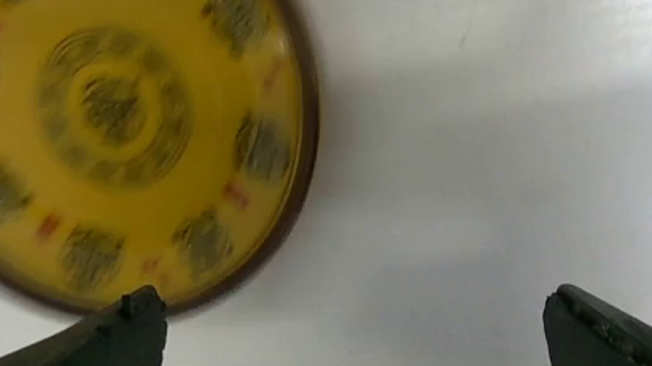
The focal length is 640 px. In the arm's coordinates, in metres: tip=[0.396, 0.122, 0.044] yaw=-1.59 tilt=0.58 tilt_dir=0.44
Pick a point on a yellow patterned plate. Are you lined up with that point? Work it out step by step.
Yellow patterned plate: pixel (99, 78)
Where the gripper would land: (402, 215)
Gap right in the image ≈ -0.099 m
Gap up in the image ≈ 0.042 m
Image right, in the arm's axes = (cos(yaw), sin(yaw)) = (cos(-1.59), sin(-1.59)) = (-0.019, -1.000)
Image up, in the arm's axes = (-sin(yaw), cos(yaw)) = (1.000, -0.019)
Move = gap right × image right + gap up × image up = -0.099 × (-0.019, -1.000) + 0.042 × (1.000, -0.019) = (0.044, 0.098) m
Goal = tip + move = (0.396, 0.122) + (0.044, 0.098) = (0.440, 0.220) m
Distance to move = √(0.044² + 0.098²) = 0.107 m
Lined up (within 0.02 m)? 0.107 ≥ 0.02, so no
